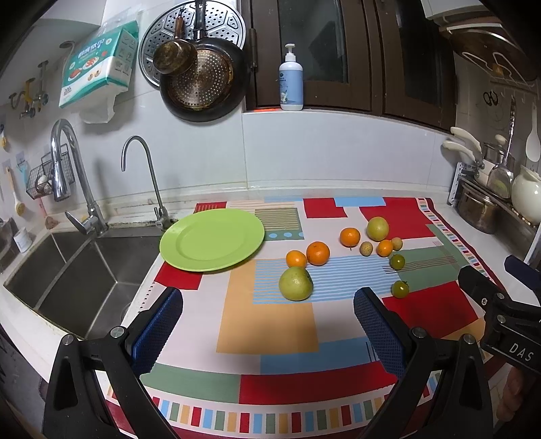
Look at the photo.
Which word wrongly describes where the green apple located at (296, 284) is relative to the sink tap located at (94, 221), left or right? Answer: Left.
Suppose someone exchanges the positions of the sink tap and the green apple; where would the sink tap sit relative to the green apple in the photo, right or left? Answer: Right.
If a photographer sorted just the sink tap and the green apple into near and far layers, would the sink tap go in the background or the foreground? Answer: The background.
